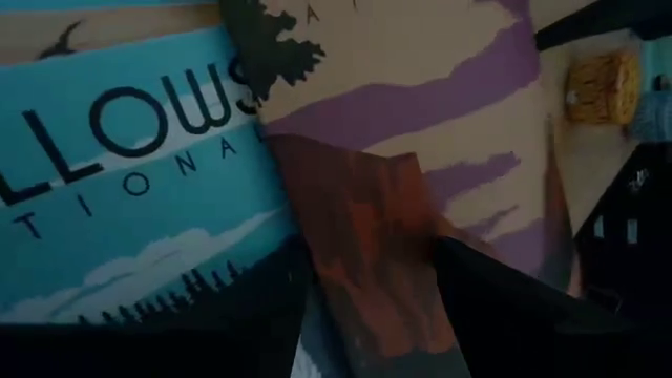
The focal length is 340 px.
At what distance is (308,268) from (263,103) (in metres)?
0.046

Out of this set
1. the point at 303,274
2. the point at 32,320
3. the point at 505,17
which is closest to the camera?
the point at 32,320

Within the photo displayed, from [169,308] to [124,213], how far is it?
0.024 meters

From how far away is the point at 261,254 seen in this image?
9.0 cm

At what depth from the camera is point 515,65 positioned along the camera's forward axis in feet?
0.461

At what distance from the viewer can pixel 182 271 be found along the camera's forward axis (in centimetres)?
7.9

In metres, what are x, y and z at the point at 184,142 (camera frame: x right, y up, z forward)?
(-0.036, 0.011, 0.078)

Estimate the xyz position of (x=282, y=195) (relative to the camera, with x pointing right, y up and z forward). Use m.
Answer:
(-0.015, -0.001, 0.093)

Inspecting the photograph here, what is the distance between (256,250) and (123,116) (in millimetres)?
43

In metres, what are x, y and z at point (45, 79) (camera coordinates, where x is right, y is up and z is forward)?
(-0.056, 0.021, 0.064)

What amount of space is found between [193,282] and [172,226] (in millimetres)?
15

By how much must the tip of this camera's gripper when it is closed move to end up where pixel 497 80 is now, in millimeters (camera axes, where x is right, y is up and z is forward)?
(53, 64, 25)

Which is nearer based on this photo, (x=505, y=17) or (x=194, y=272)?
(x=194, y=272)

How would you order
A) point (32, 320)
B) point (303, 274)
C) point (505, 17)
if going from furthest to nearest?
point (505, 17) > point (303, 274) > point (32, 320)

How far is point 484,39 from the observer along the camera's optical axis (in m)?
0.129

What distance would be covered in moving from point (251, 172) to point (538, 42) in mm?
156

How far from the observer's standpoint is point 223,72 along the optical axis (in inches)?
3.22

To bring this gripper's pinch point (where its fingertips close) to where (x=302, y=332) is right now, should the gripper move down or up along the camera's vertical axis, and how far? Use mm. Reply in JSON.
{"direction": "down", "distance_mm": 21}

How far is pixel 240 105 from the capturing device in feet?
0.278

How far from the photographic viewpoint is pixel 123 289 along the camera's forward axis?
2.86 inches

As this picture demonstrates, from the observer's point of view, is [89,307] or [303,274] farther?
[303,274]

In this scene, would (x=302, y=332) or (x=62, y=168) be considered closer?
(x=62, y=168)

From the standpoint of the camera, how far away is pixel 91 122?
2.68 inches

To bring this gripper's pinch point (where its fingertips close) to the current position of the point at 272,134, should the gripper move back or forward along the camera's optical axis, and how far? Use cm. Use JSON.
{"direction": "back", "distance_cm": 2.2}

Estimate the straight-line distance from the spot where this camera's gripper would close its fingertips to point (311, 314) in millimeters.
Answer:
27

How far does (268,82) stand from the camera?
0.086 metres
